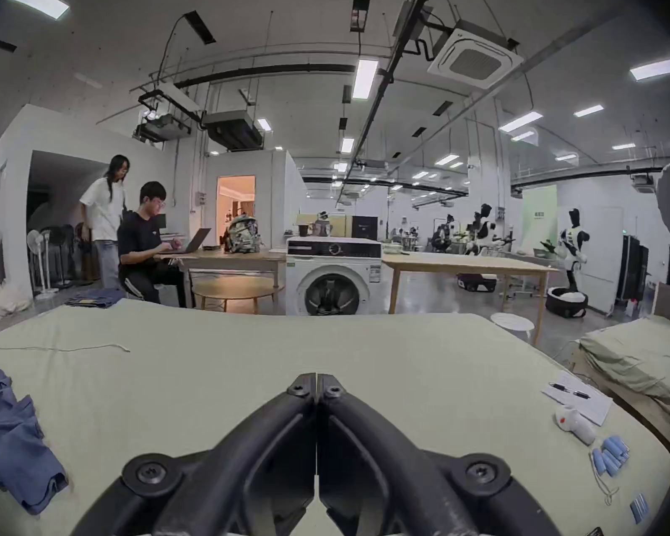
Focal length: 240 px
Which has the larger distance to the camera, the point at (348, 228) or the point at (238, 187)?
The point at (348, 228)
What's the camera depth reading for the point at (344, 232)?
About 26.1 ft
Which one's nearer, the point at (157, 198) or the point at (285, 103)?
The point at (157, 198)
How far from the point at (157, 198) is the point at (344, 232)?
About 22.2 ft
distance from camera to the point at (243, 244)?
About 5.2 ft
